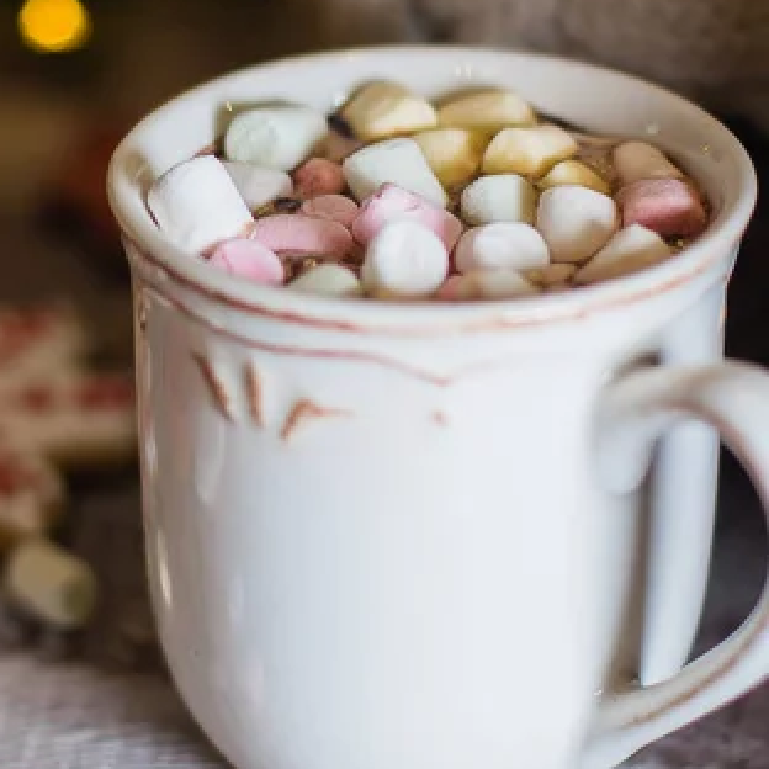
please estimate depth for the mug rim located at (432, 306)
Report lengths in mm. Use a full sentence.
From where the picture was taken, the mug rim located at (432, 306) is about 333 millimeters away.
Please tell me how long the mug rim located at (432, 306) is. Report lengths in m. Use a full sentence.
Taking its longest dimension, the mug rim located at (432, 306) measures about 0.080 meters.
